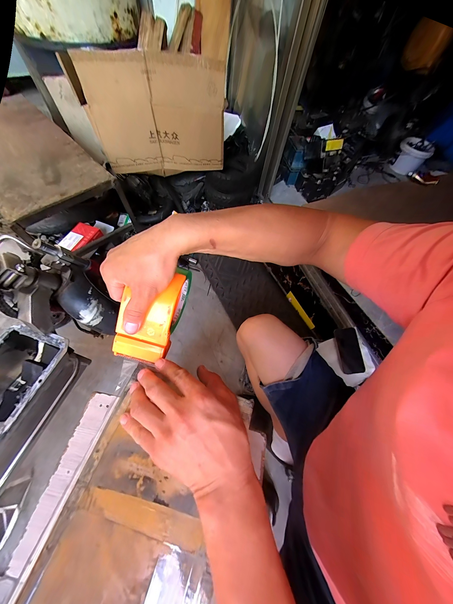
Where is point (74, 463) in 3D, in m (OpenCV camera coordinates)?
(-0.242, 0.256, 0.328)

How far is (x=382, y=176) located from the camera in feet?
4.770

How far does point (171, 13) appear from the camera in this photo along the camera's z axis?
0.942 metres

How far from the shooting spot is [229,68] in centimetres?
109.4

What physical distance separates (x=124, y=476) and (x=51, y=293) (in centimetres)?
51.4

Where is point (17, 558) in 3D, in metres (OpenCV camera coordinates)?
(-0.277, 0.341, 0.275)

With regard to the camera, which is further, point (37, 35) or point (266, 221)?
point (37, 35)

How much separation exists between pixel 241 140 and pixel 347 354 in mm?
1137

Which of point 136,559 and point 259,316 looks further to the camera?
point 259,316

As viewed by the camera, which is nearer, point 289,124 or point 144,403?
point 144,403

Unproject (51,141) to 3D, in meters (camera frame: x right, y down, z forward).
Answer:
(-0.659, -0.607, 0.779)

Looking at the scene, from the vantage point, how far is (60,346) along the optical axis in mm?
541

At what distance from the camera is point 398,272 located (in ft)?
0.762

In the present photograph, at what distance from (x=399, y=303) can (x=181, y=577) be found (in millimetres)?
372

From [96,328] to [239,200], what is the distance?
2.885ft

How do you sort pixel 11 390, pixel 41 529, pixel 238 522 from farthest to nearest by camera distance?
pixel 11 390 → pixel 41 529 → pixel 238 522

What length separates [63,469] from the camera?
32.2 centimetres

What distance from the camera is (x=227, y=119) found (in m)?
1.082

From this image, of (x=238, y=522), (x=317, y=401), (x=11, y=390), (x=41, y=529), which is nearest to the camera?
(x=238, y=522)

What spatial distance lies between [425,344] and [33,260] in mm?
832

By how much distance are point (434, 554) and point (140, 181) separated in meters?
1.423

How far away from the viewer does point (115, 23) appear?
0.833m

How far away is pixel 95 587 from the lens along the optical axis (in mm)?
201
